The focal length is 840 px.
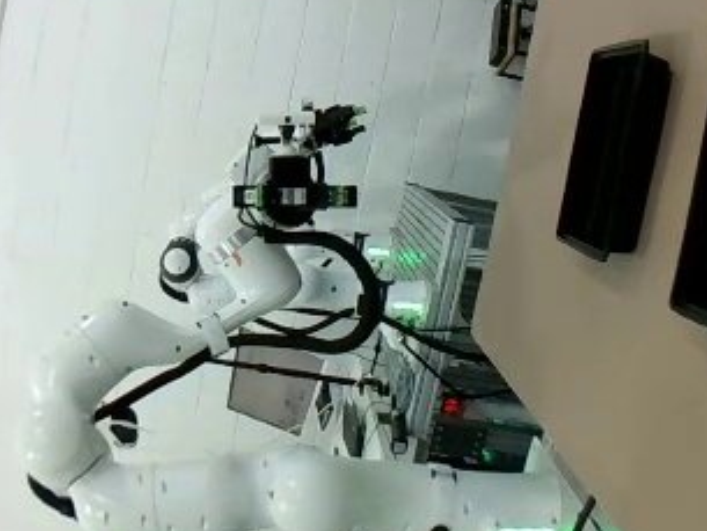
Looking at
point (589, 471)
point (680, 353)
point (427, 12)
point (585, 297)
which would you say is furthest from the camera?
point (427, 12)

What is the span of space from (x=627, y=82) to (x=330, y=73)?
3.01 meters

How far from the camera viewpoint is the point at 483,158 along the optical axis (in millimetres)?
3738

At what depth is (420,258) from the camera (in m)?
2.40

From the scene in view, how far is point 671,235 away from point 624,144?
93 millimetres

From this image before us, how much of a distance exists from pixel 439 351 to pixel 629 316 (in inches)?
59.76

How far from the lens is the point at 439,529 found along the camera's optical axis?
1.02 meters

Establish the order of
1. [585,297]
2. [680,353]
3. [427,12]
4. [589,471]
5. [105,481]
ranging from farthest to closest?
[427,12] > [105,481] > [585,297] > [589,471] > [680,353]

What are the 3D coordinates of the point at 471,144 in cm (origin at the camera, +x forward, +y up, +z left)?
(372.3, 55.1, -53.6)

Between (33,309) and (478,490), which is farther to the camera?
(33,309)

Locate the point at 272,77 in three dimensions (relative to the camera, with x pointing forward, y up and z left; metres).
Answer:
(3.630, 0.840, 0.360)

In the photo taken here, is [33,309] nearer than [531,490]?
No

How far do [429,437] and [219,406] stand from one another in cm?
188.0

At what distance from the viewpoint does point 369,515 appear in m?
0.98

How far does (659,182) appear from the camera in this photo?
0.65 m

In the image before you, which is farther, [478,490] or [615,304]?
[478,490]

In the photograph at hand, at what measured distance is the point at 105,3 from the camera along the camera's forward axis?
3.54 m

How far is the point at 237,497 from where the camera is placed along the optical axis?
99.3 cm

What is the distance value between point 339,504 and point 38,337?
127.11 inches

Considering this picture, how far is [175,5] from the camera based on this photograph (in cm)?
355.1

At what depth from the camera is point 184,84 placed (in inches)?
142.50

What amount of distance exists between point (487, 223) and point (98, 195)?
2.19 metres

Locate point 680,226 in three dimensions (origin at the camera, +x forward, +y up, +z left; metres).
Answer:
(0.602, 0.033, -0.250)
